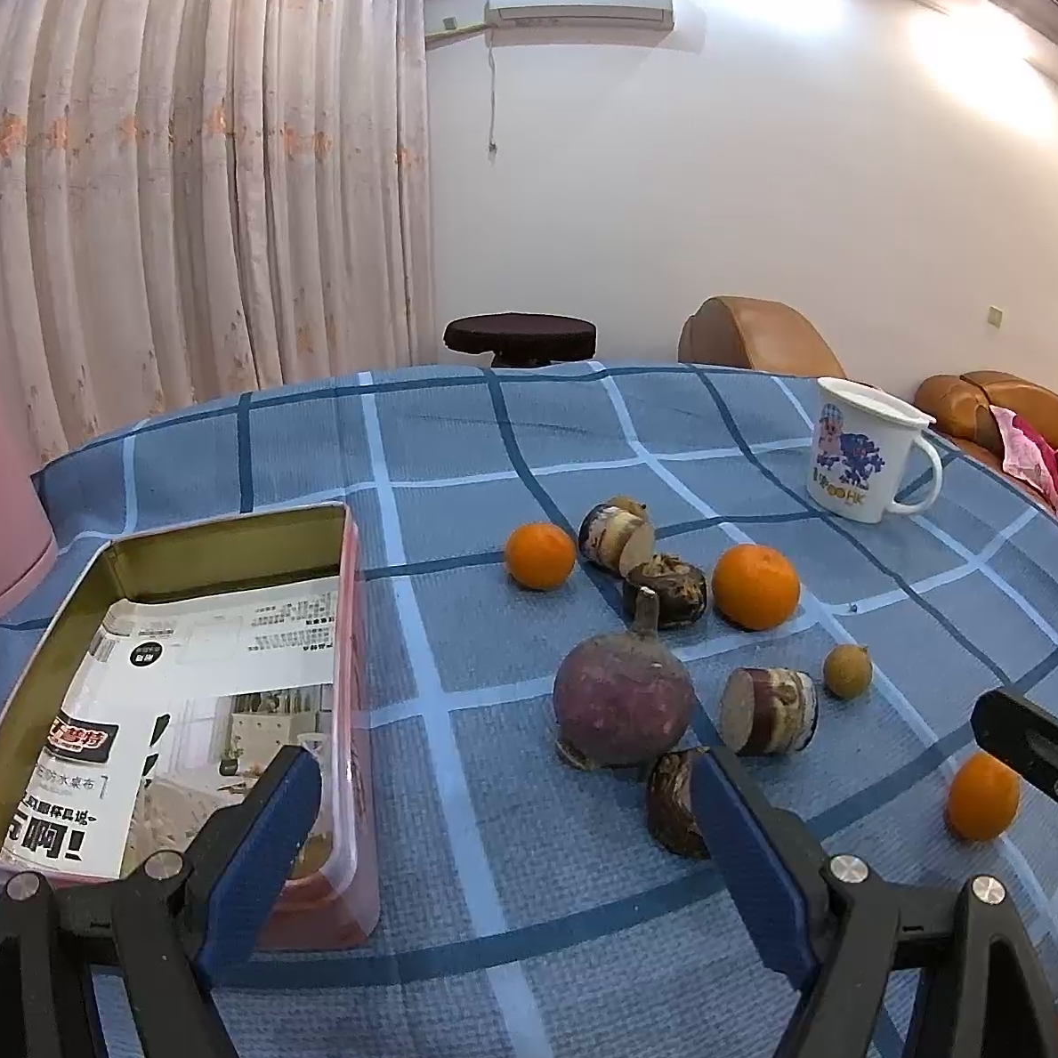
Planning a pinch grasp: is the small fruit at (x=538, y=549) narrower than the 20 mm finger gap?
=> no
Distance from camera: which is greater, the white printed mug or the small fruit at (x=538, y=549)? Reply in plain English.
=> The white printed mug is deeper.
